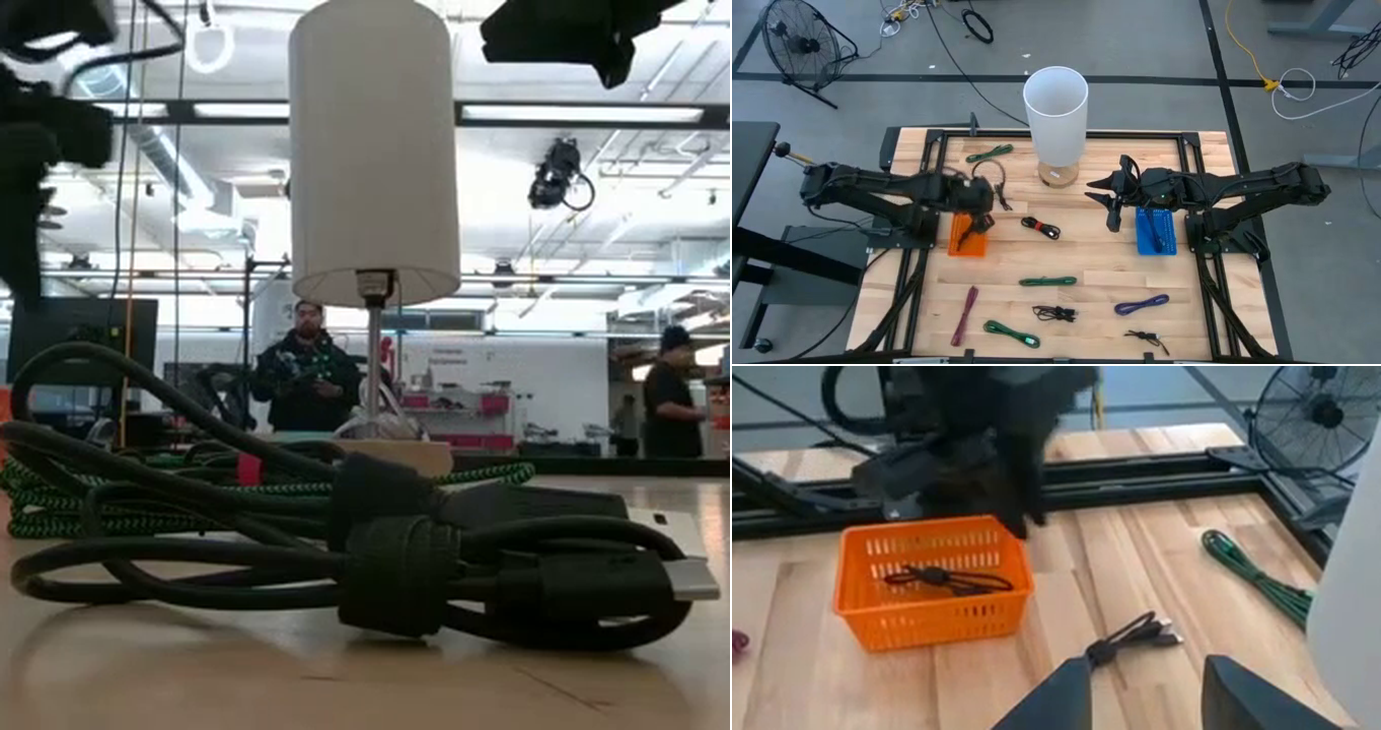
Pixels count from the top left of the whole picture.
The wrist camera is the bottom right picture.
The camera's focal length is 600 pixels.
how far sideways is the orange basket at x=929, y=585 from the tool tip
15.6 cm left
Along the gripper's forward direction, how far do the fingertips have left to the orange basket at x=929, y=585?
around 39.2 cm
